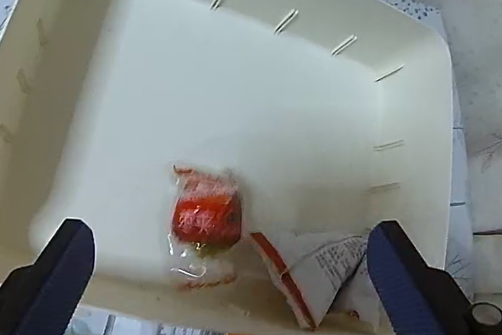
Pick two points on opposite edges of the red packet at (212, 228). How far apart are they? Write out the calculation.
Actual span ≈ 4.7 cm
Opposite edges: (170, 226), (242, 230)
Span in the image = √((242 - 170)² + (230 - 226)²) = 72 px
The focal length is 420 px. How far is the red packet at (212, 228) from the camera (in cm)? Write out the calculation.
Distance from the camera = focal length · actual span / span in the image = 420 · 4.7 / 72 = 27.4 cm
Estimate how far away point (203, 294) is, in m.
0.273
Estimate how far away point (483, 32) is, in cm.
42.1
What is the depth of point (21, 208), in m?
0.253
